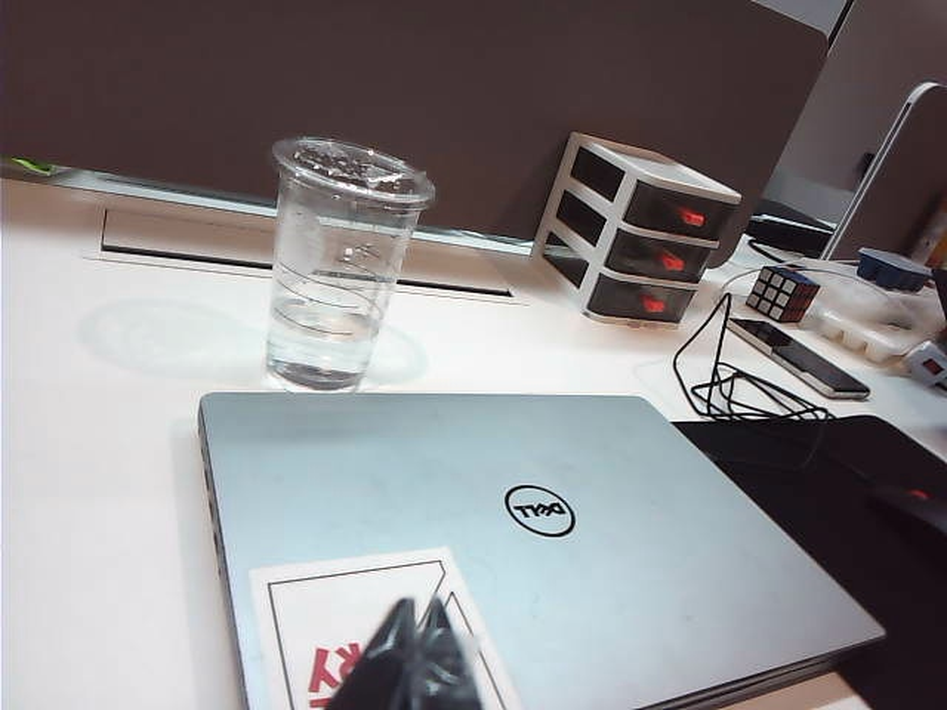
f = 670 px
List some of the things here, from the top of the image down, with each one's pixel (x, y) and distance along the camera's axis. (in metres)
clear plastic cup: [348, 213]; 0.366 m
small plastic drawer organizer: [631, 232]; 0.669 m
dark blue container: [891, 271]; 0.891 m
rubik's cube: [783, 295]; 0.892 m
white egg carton: [870, 321]; 0.878 m
smartphone: [823, 376]; 0.733 m
black cable: [715, 400]; 0.618 m
black mouse pad: [816, 479]; 0.526 m
silver dell laptop: [607, 562]; 0.339 m

